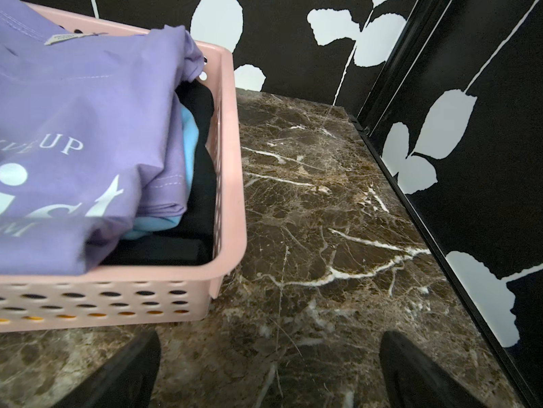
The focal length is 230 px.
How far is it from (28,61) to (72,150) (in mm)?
122

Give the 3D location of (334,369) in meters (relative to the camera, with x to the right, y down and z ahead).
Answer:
(0.043, 0.105, 0.154)

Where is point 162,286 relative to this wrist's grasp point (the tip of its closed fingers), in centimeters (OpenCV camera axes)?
(-4.8, -1.8, 0.7)

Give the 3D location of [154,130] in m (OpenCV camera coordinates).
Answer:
(-0.073, -0.042, 0.141)

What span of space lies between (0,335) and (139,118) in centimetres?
14.0

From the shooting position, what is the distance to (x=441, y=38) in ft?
1.127

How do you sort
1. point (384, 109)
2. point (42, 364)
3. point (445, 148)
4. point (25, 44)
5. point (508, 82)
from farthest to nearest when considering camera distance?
point (384, 109)
point (445, 148)
point (508, 82)
point (25, 44)
point (42, 364)

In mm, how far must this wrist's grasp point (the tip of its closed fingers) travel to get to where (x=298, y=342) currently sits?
79

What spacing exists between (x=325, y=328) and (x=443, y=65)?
1.249 feet

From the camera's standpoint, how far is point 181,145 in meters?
0.153

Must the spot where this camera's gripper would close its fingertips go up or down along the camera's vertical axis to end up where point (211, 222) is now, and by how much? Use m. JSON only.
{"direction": "up", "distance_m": 0.041}

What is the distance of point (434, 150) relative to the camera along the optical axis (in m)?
0.342

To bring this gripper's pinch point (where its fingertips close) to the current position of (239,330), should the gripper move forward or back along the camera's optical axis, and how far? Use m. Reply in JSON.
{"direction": "forward", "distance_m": 0.061}

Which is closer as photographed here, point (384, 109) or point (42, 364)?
point (42, 364)

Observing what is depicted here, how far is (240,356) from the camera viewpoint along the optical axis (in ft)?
0.478

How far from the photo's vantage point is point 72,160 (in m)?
0.123

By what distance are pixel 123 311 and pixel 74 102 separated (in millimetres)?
124

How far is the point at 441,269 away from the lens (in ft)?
0.795

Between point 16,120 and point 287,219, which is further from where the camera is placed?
point 287,219

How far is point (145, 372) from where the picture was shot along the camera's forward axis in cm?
8.2

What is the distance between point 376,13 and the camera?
354 millimetres

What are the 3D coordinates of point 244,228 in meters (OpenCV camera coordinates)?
(-0.013, 0.011, 0.108)

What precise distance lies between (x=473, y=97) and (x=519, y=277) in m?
0.204

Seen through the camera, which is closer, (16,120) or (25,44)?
(16,120)

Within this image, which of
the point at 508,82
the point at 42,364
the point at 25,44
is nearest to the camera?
the point at 42,364

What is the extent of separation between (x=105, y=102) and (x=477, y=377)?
325 millimetres

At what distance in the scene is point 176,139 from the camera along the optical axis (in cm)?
15.2
